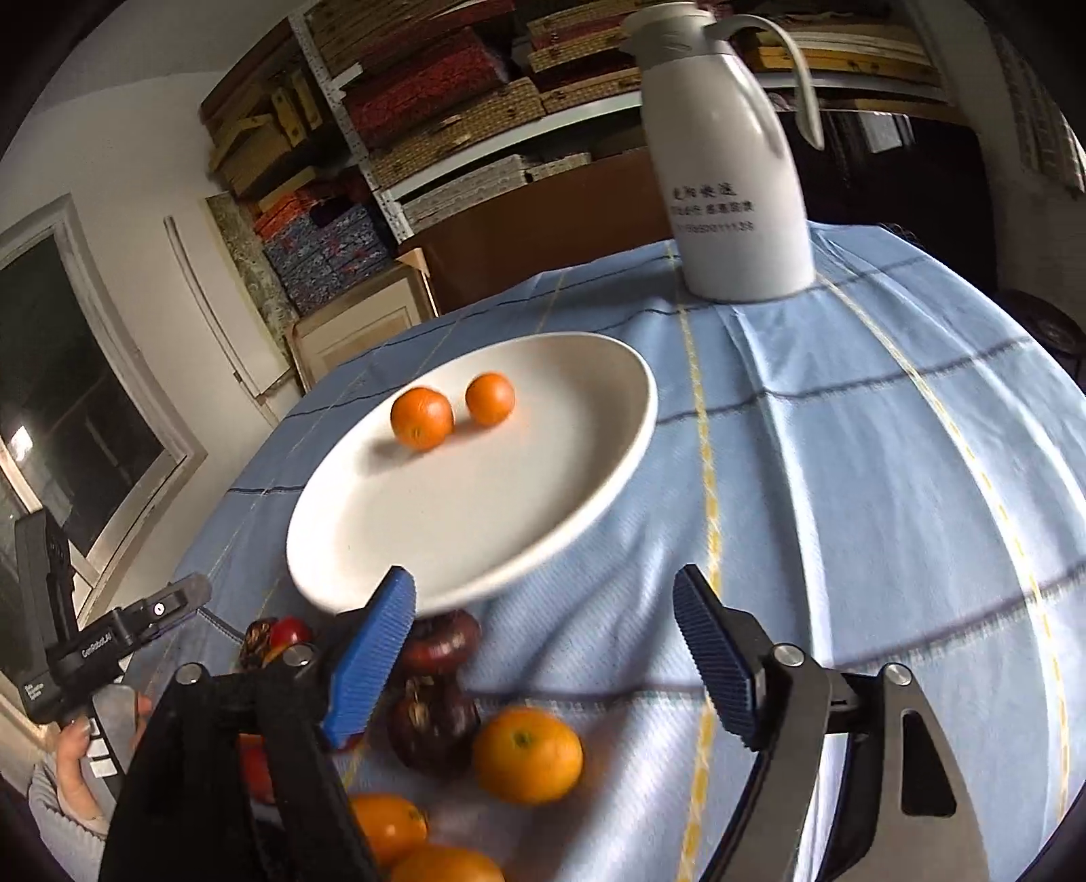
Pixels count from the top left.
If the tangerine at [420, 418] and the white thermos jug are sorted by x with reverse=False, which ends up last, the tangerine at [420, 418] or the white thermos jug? the white thermos jug
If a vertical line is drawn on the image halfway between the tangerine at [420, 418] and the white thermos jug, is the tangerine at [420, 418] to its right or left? left
